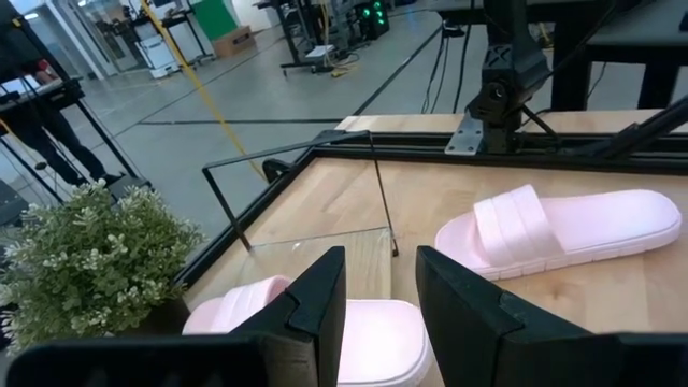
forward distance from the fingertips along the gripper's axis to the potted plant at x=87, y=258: 0.18 meters
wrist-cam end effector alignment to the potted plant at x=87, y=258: 0.25 meters left; 0.11 meters down
